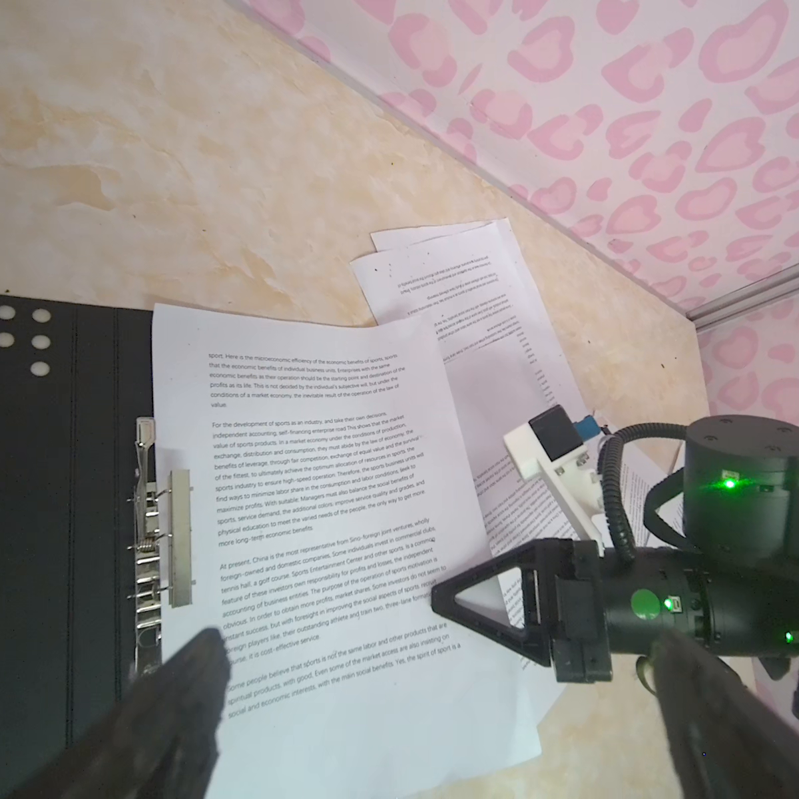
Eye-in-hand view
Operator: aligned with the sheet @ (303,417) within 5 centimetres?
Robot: No
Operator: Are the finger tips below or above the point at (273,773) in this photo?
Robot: Above
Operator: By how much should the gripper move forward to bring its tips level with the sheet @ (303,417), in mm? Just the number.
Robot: 225
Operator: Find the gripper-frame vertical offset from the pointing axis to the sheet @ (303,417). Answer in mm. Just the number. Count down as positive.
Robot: 70
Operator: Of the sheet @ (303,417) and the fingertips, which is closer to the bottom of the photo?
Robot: The fingertips
